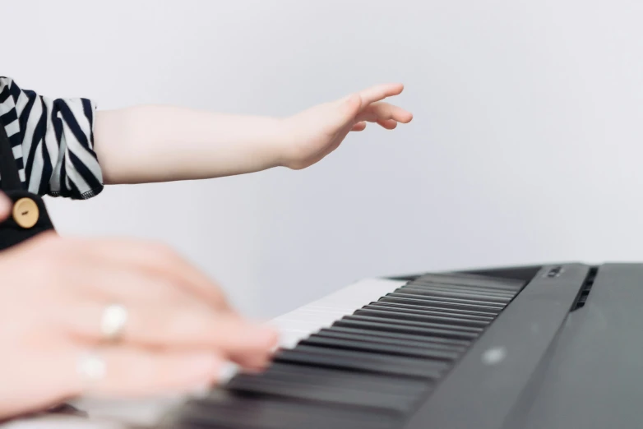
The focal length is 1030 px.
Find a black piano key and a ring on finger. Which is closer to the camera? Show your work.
Black piano key: at (321, 393), depth: about 50.3 cm
Ring on finger: at (113, 322), depth: about 43.0 cm
Comparison: 43.0 < 50.3
Answer: ring on finger
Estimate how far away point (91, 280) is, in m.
0.441
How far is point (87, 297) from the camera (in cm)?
43.4
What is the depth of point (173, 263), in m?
0.459
